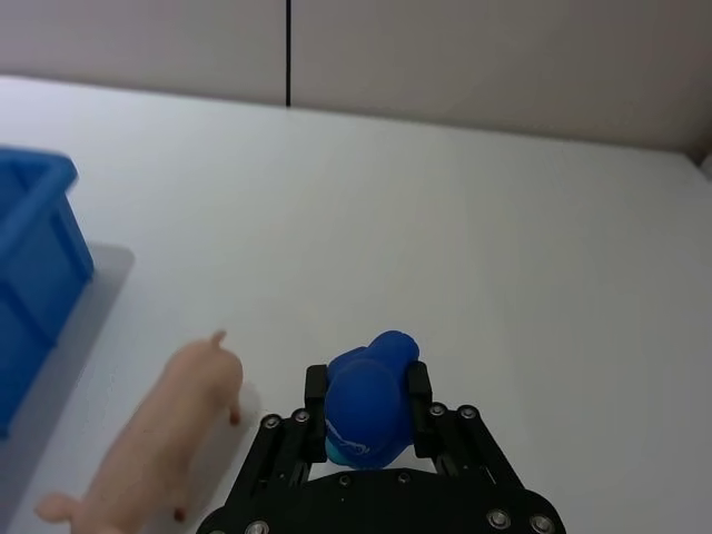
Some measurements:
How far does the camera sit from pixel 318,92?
0.437 m
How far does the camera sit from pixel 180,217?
0.312 m
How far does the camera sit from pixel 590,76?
0.413 m
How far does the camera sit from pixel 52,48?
0.415 m
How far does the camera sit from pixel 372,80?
0.426 m
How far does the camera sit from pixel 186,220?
0.310 m
